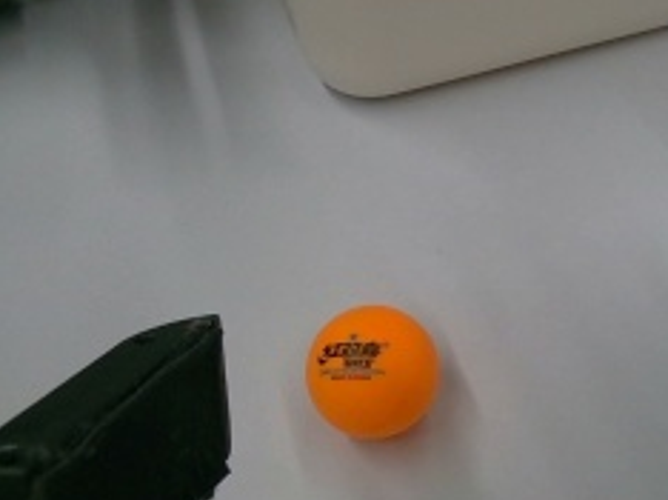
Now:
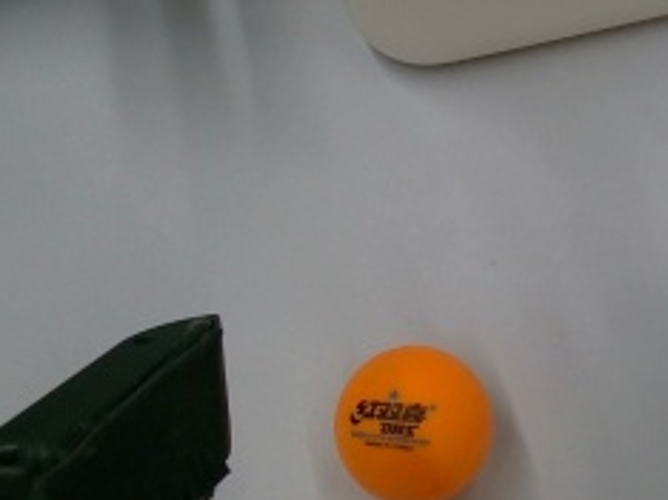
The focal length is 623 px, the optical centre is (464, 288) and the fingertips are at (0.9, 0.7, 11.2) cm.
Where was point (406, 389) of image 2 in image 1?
[364, 333]
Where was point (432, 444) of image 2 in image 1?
[387, 374]
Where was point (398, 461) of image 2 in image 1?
[359, 390]
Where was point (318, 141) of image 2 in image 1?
[283, 162]
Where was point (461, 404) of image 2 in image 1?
[412, 349]
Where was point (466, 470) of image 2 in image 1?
[419, 401]
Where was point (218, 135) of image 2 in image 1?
[196, 161]
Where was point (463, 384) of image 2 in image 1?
[413, 333]
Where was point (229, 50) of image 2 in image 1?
[202, 92]
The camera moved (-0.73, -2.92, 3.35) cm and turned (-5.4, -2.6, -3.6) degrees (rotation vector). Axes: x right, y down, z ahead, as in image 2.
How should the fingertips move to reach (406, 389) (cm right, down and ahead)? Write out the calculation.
Match in image 1: (364, 333)
Lens distortion: small
Corrected for the turn = (364, 333) rotated by (5.4, 2.6, 3.6) degrees = (392, 269)
Parallax in y = 269 - 389 = -120 px
Pixels from centre = 269 - 288 = -19 px
Depth = (focal length * move down - pixels from centre * move ahead) / parallax = (623 * (-2.92) - (-19) * 3.35) / (-120) = (-1819.16 - (-63.65)) / (-120) = -1755.51 / (-120) = 14.6 cm
Right of the camera = (x - centre x) * depth / focal length = (406 - 464) * 14.6 / 623 = -1.4 cm
Down from the camera = (y - centre y) * depth / focal length = (389 - 288) * 14.6 / 623 = 2.4 cm
Offset = (right, down, depth) - fingertips = (-1.4, 2.4, 14.6) - (0.9, 0.7, 11.2) = (-2.3, 1.7, 3.4) cm
Would closing now pinch that exact spot? no
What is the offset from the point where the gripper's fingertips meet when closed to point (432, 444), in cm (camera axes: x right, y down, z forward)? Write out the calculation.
Match in image 1: (387, 374)
Lens distortion: small
Corrected for the turn = (387, 374) rotated by (5.4, 2.6, 3.6) degrees = (413, 310)
Parallax in y = 310 - 444 = -134 px
Pixels from centre = 310 - 288 = 22 px
Depth = (focal length * move down - pixels from centre * move ahead) / parallax = (623 * (-2.92) - 22 * 3.35) / (-134) = (-1819.16 - 73.7) / (-134) = -1892.86 / (-134) = 14.1 cm
Right of the camera = (x - centre x) * depth / focal length = (432 - 464) * 14.1 / 623 = -0.7 cm
Down from the camera = (y - centre y) * depth / focal length = (444 - 288) * 14.1 / 623 = 3.5 cm
Offset = (right, down, depth) - fingertips = (-0.7, 3.5, 14.1) - (0.9, 0.7, 11.2) = (-1.6, 2.8, 2.9) cm
Would closing now pinch that exact spot? no
